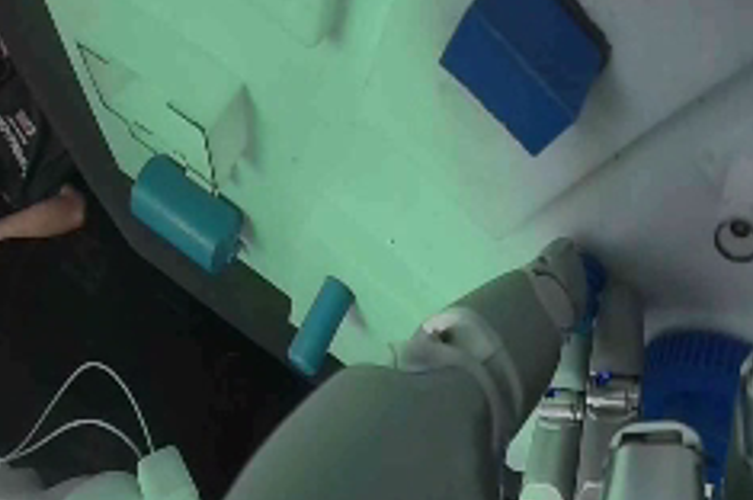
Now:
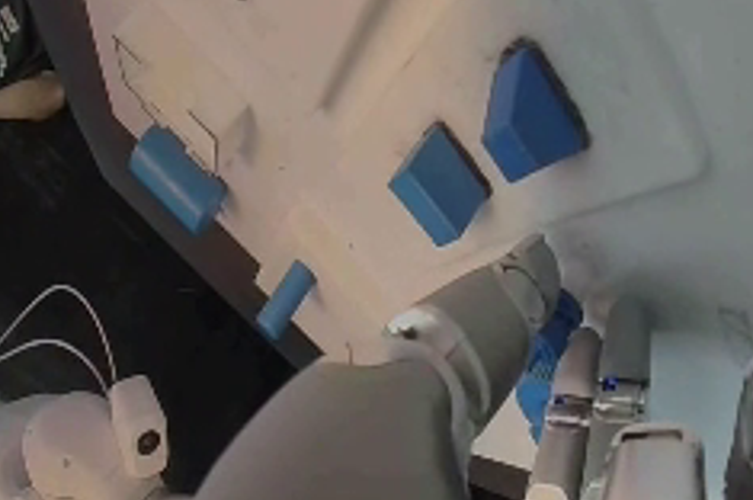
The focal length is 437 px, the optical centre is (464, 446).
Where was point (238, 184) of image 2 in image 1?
[251, 202]
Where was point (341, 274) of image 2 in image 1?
[384, 280]
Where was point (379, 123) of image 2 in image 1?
[413, 5]
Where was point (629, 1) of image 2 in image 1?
out of view
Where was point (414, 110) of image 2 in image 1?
out of view
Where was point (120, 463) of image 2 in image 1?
out of view
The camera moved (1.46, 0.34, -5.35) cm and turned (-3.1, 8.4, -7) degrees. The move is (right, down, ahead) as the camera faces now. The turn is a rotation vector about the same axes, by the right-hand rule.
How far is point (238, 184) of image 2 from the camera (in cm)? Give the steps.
In image 1: (251, 202)
Lens distortion: too large to triangulate
Depth by eye ≈ 22.6 cm
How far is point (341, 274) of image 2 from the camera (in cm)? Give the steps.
In image 1: (384, 280)
Lens distortion: too large to triangulate
Depth by eye ≈ 23.0 cm
